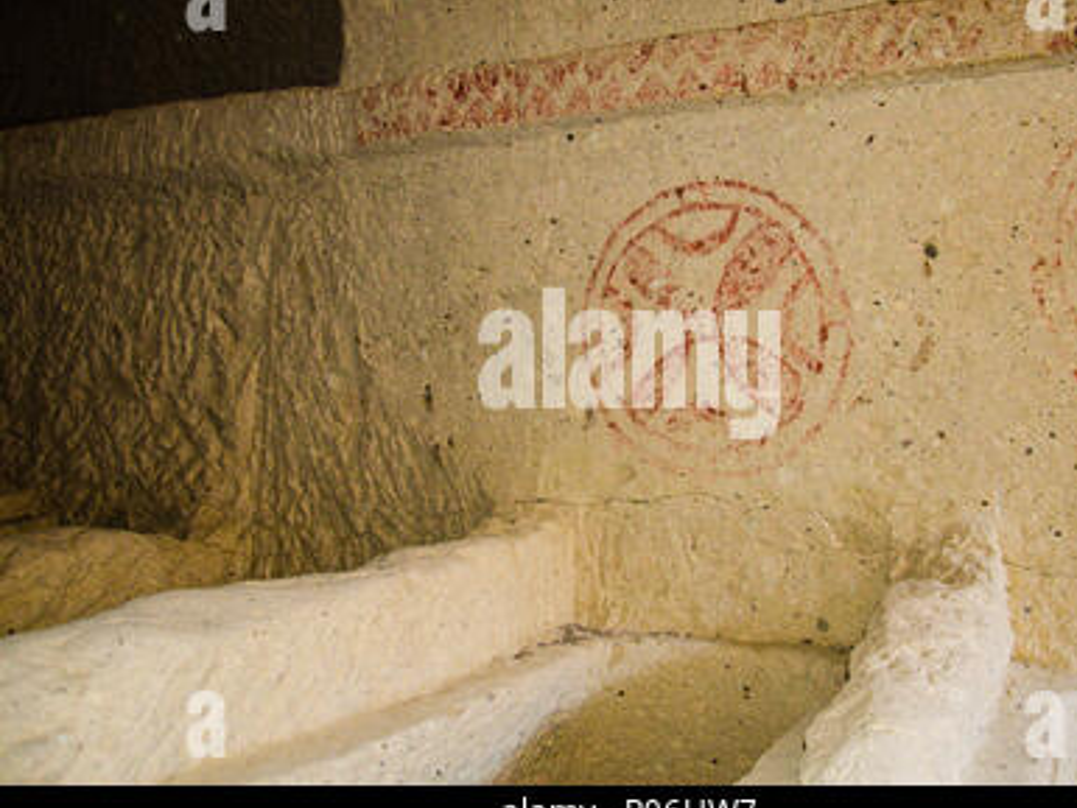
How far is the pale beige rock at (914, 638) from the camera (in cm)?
138.2
